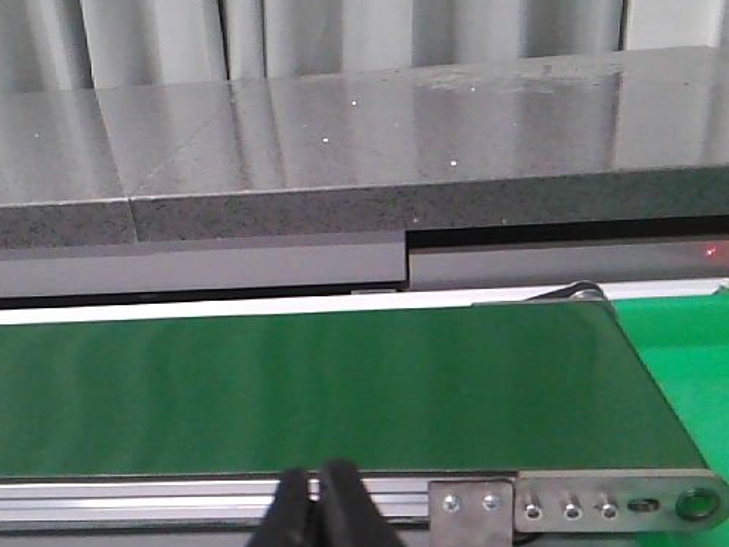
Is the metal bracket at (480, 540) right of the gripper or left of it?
right
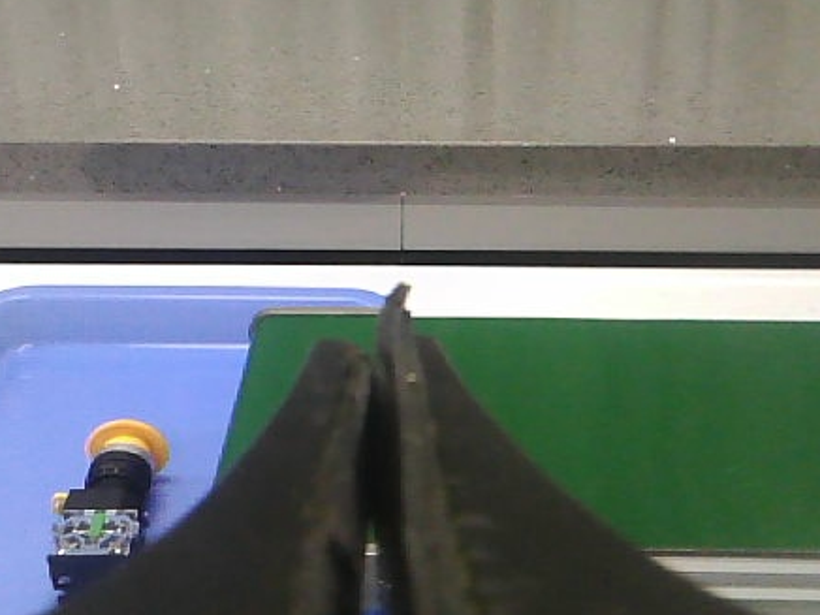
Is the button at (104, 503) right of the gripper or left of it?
left
